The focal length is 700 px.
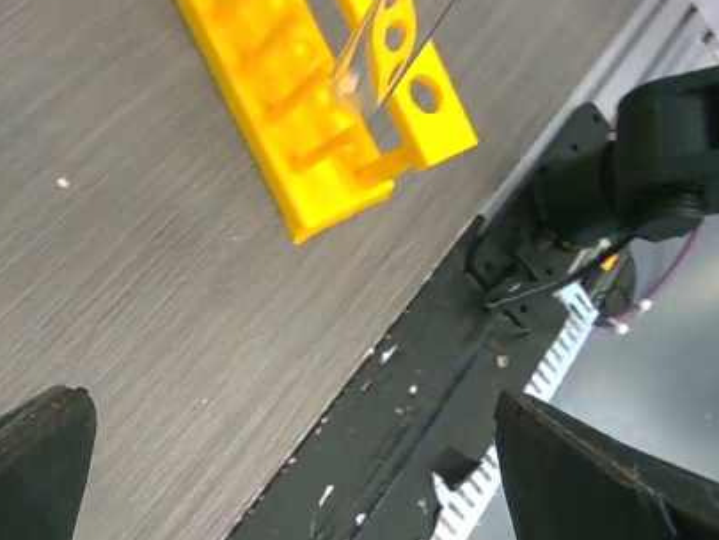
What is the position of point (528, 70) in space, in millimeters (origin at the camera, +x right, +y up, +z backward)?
(129, 153, -558)

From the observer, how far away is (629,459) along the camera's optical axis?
0.338 ft

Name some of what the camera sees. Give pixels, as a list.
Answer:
- rack (281,47)

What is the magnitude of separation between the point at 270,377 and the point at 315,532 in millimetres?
91

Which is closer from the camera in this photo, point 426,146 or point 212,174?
point 426,146

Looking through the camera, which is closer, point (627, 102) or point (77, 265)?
point (77, 265)

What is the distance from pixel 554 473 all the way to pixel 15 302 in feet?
0.948

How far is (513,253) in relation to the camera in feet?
1.618

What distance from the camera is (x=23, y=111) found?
1.136 ft

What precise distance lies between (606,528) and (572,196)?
0.414 m

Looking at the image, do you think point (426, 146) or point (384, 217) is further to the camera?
point (384, 217)

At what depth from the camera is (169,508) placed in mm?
344

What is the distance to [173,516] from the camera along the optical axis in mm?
344

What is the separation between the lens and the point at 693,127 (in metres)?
0.412

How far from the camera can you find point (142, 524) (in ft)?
1.100

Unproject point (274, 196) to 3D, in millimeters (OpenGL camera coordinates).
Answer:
(-50, 43, -411)

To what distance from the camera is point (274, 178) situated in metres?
0.406

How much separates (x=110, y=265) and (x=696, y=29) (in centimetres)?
61.0
